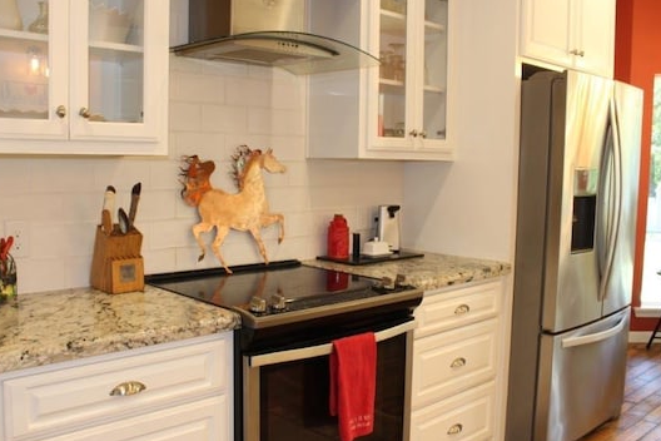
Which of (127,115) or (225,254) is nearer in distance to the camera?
(127,115)

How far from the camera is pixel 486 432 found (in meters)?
3.24

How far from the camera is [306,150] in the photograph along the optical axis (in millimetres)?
3146

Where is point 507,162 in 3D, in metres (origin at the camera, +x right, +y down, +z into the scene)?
(0.80, -0.26, 3.18)

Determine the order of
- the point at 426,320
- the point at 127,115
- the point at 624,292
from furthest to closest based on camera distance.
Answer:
the point at 624,292
the point at 426,320
the point at 127,115

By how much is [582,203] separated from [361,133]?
3.67 feet

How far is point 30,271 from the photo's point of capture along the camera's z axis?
2319mm

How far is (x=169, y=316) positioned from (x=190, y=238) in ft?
2.38

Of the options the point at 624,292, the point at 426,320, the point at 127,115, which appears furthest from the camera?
the point at 624,292

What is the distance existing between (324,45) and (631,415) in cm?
271

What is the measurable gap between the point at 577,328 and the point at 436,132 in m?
1.13

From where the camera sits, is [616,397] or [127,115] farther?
[616,397]

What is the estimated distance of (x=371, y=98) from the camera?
2954mm

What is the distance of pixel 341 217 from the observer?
3231 mm

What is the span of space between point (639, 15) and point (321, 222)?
3.24 m

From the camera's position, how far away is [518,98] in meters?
3.17

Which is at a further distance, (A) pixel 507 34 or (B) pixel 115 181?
(A) pixel 507 34

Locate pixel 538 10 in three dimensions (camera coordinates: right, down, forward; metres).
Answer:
(0.95, -0.96, 3.20)

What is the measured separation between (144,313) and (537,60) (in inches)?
85.0

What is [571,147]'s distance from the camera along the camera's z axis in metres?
3.08

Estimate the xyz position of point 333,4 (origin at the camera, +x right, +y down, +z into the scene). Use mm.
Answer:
(13, -918, 2977)

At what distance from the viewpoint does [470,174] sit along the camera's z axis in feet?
11.0

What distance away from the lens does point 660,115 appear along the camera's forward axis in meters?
5.28
